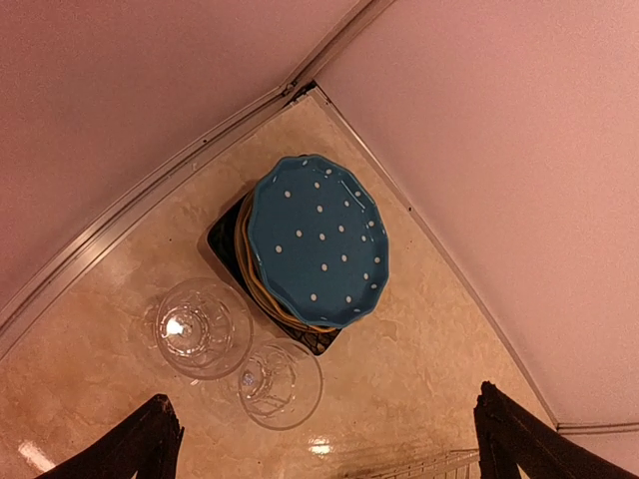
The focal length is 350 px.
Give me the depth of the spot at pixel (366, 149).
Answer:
0.596 m
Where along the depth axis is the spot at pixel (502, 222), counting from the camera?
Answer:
0.544 m
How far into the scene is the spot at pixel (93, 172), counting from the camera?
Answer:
0.259 m
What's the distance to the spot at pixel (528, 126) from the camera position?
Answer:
0.421 m
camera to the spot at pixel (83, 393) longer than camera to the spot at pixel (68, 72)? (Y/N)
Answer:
Y
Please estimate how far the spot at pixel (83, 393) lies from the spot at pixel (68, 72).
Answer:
0.280 m
